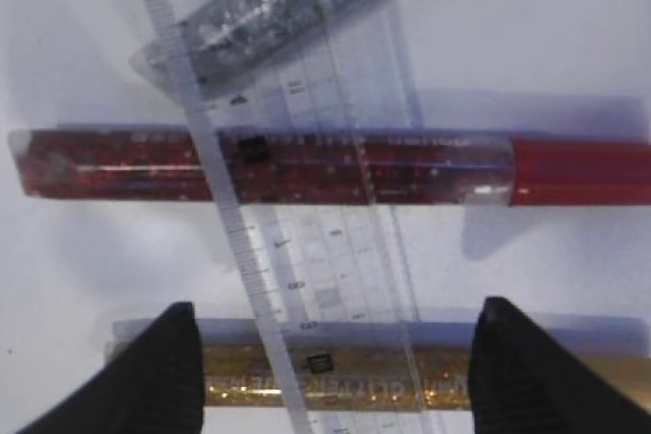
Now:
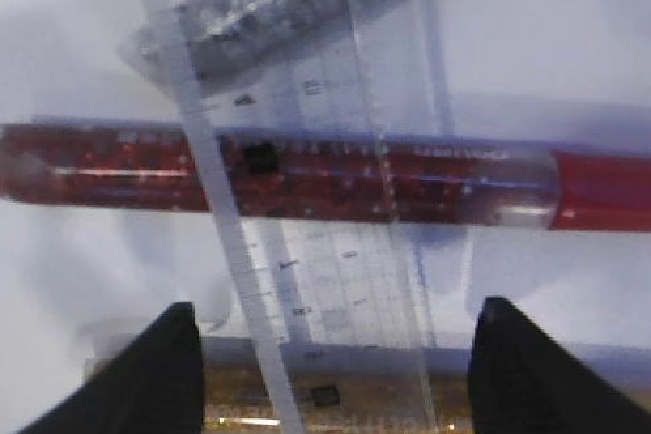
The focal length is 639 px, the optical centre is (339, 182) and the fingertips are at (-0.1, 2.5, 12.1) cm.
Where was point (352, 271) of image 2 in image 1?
[338, 247]
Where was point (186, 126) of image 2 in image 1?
[190, 124]
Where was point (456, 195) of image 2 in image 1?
[426, 177]
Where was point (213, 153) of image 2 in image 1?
[214, 148]
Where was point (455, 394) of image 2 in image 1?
[437, 360]
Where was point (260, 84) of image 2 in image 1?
[252, 85]
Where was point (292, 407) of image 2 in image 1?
[291, 375]
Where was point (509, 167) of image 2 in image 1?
[470, 152]
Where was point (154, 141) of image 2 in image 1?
[163, 140]
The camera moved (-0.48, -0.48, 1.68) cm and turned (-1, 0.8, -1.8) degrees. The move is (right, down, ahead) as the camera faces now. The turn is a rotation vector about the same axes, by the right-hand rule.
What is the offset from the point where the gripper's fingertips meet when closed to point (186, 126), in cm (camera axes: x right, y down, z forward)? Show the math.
Same point in image 1: (190, 124)
Lens distortion: small
With the camera's turn undone = (190, 124) rotated by (1, -0.8, 1.8) degrees = (182, 108)
Shift in y = 108 - 126 = -18 px
Pixels from centre = 108 - 182 = -74 px
Depth = (focal length * move down - pixels from centre * move ahead) / shift = (639 * (-0.48) - (-74) * 1.68) / (-18) = (-306.72 - (-124.32)) / (-18) = -182.4 / (-18) = 10.1 cm
Right of the camera = (x - centre x) * depth / focal length = (186 - 339) * 10.1 / 639 = -2.4 cm
Down from the camera = (y - centre y) * depth / focal length = (126 - 182) * 10.1 / 639 = -0.9 cm
From the fingertips = (right, down, depth) - fingertips = (-2.4, -0.9, 10.1) - (-0.1, 2.5, 12.1) = (-2.3, -3.4, -2.0) cm
Between the fingers? no
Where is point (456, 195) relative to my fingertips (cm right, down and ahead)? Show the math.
Same point in image 1: (426, 177)
Lens distortion: small
With the camera's turn undone = (426, 177) rotated by (1, -0.8, 1.8) degrees = (417, 168)
Shift in x = 417 - 456 = -39 px
Pixels from centre = 417 - 339 = 78 px
Depth = (focal length * move right - pixels from centre * move ahead) / shift = (639 * (-0.48) - 78 * 1.68) / (-39) = (-306.72 - 131.04) / (-39) = -437.76 / (-39) = 11.2 cm
Right of the camera = (x - centre x) * depth / focal length = (456 - 339) * 11.2 / 639 = 2.1 cm
Down from the camera = (y - centre y) * depth / focal length = (195 - 182) * 11.2 / 639 = 0.2 cm
From the fingertips = (right, down, depth) - fingertips = (2.1, 0.2, 11.2) - (-0.1, 2.5, 12.1) = (2.2, -2.3, -0.9) cm
Between the fingers? no
